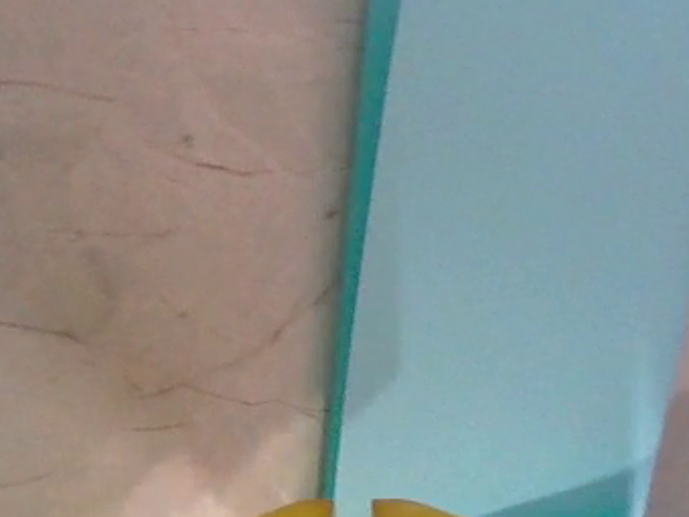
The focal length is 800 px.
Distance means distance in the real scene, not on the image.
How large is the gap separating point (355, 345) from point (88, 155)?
5.0 centimetres

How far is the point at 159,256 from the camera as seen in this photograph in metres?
0.10

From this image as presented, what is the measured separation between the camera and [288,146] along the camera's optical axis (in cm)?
10.4

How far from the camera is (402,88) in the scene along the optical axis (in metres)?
0.12

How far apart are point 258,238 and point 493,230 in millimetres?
47

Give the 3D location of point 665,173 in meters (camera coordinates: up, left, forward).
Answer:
(0.018, -0.068, 0.167)

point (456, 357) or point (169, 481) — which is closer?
point (169, 481)

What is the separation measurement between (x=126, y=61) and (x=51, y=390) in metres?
0.04

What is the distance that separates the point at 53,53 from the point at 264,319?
43 millimetres

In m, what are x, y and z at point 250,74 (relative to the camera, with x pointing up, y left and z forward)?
(0.023, 0.012, 0.098)

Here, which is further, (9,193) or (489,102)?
(489,102)

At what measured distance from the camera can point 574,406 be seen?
16.2 cm

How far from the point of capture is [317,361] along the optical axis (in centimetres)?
11.5

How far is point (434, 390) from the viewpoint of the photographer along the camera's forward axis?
13.2cm

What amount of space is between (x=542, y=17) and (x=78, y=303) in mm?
87

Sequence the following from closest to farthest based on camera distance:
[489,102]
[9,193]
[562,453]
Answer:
[9,193], [489,102], [562,453]

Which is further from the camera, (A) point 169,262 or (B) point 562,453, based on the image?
(B) point 562,453

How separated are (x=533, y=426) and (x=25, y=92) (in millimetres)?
112

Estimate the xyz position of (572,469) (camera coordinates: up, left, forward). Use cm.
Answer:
(-4.4, -4.8, 16.6)

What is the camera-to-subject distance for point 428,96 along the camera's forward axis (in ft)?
0.39

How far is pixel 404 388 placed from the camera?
0.416ft

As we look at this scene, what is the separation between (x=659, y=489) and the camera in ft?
0.65

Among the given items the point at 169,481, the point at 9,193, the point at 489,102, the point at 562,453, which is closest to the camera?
the point at 9,193
